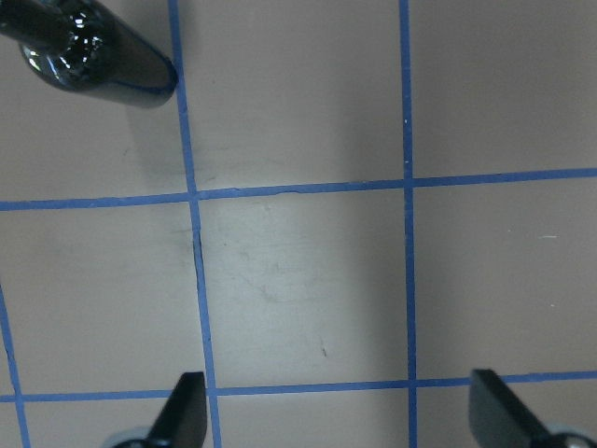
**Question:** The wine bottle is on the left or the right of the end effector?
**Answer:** Left.

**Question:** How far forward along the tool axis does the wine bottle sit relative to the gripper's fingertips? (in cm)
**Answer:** 16.4 centimeters.

